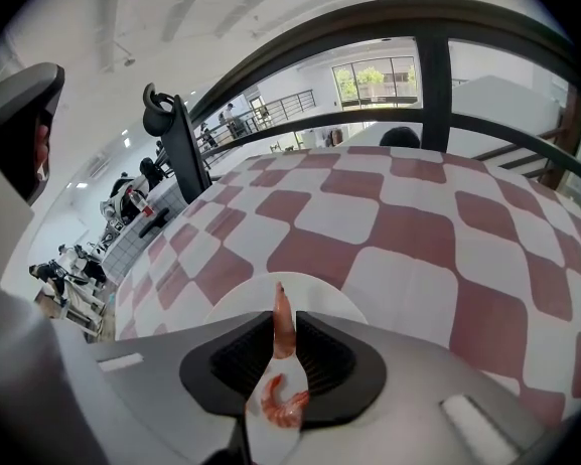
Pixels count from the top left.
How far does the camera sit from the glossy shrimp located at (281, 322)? 3.8 in or so.
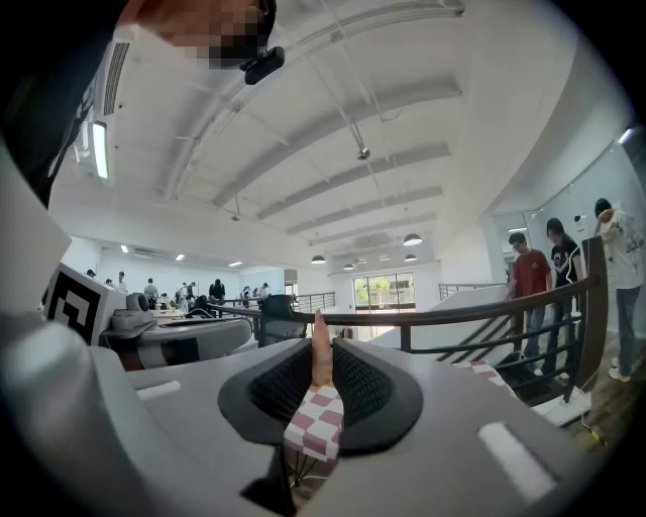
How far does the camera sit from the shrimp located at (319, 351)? 3.8 in or so.
